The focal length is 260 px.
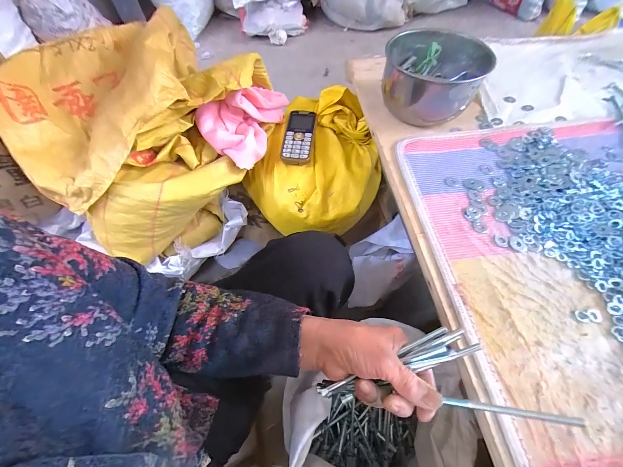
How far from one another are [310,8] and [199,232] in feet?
5.72

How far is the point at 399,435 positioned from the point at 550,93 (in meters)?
0.74

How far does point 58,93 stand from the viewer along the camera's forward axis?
0.45 m

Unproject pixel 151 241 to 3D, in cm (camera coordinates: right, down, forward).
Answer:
(-30.3, 1.6, 50.1)

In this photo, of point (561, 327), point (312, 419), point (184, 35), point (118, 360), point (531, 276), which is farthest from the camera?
point (184, 35)

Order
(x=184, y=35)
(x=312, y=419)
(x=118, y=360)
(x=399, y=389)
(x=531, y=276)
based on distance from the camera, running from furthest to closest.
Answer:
(x=184, y=35), (x=312, y=419), (x=531, y=276), (x=399, y=389), (x=118, y=360)

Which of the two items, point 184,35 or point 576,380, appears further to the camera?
point 184,35

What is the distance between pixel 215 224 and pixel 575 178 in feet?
2.06

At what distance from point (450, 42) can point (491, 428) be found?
0.59m

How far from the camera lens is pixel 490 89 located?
546 mm

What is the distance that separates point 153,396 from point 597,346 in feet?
1.50

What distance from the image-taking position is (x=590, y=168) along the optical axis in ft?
1.35

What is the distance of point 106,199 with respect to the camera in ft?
1.41

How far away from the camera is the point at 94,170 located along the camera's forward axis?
1.298 feet

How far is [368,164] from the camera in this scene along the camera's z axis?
537mm

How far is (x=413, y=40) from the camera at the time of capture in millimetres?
493

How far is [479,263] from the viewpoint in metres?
0.33

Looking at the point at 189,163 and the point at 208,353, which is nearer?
the point at 208,353

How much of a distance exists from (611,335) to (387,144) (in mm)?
366

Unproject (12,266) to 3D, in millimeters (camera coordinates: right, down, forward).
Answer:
(-194, 22, 172)

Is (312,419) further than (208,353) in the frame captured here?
Yes

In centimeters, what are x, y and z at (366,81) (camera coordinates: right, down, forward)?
(11.8, -33.0, 57.2)

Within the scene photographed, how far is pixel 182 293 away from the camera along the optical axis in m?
0.32
